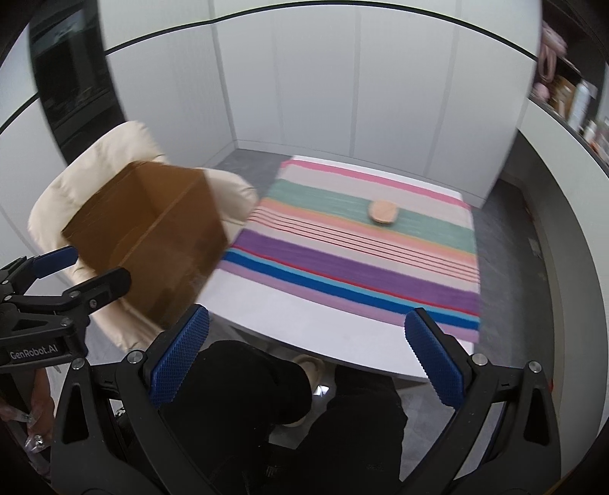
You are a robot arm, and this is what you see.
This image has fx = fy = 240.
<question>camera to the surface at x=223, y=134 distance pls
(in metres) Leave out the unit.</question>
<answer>1.476</answer>
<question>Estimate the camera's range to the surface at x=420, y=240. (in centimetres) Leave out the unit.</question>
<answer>49.9</answer>
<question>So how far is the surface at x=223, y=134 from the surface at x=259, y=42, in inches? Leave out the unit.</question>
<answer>28.4</answer>
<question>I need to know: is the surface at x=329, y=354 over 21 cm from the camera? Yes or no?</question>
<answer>Yes</answer>
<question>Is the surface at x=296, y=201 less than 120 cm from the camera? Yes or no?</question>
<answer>Yes</answer>
